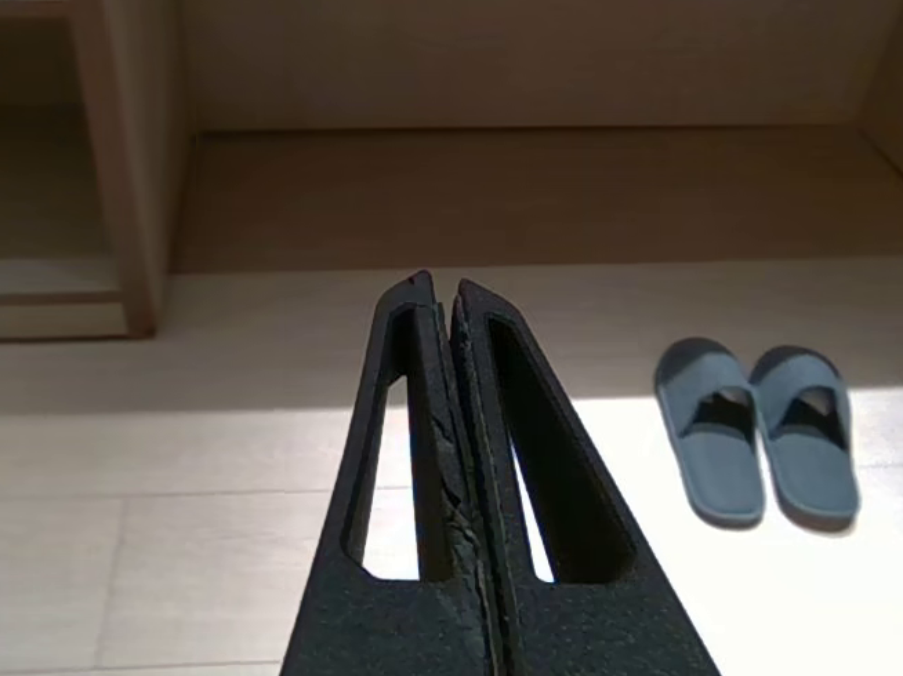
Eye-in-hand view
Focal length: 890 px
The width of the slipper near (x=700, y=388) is 97 millimeters.
